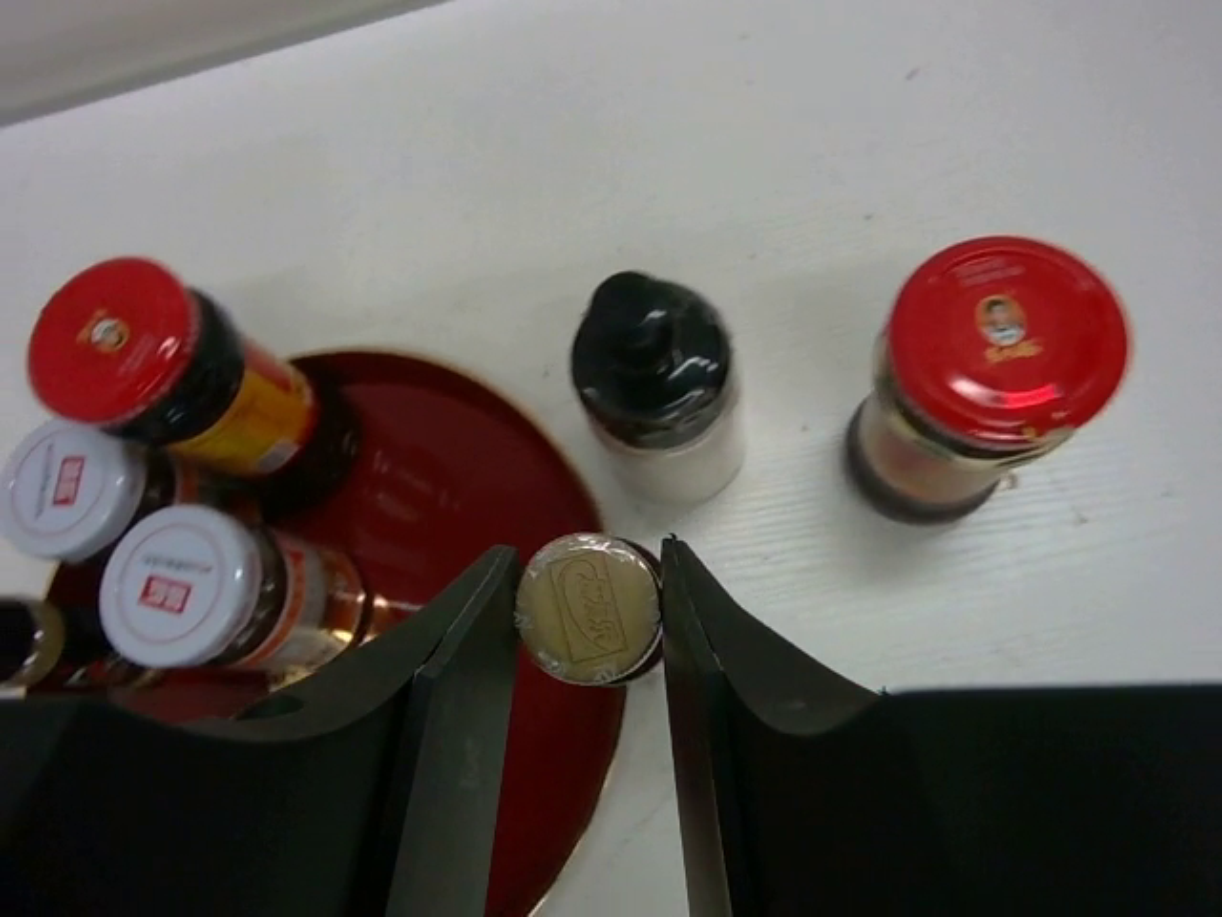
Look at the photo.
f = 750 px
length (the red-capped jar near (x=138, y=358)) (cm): 13.6
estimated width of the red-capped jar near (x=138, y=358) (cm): 5.8
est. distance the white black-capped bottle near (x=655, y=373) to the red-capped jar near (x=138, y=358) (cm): 18.3
